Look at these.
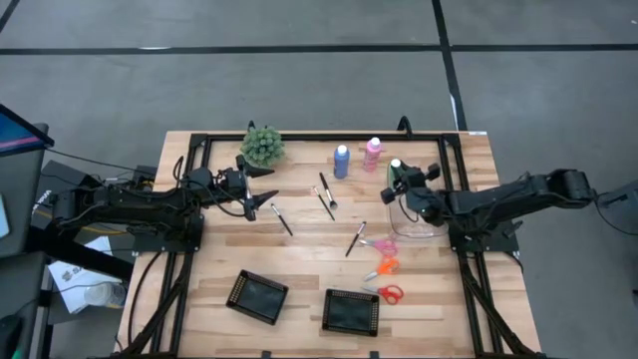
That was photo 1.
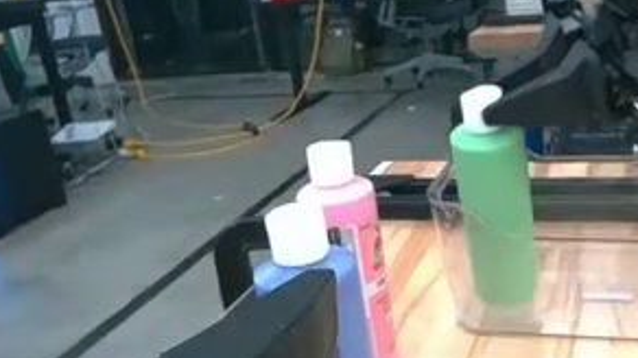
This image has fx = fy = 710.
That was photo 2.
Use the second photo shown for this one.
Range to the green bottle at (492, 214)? 47 centimeters
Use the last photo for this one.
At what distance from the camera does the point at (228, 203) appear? 337 centimeters
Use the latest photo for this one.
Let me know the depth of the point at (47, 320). 258 centimeters
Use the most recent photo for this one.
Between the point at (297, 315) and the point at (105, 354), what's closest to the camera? the point at (297, 315)
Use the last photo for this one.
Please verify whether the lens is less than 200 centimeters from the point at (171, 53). no
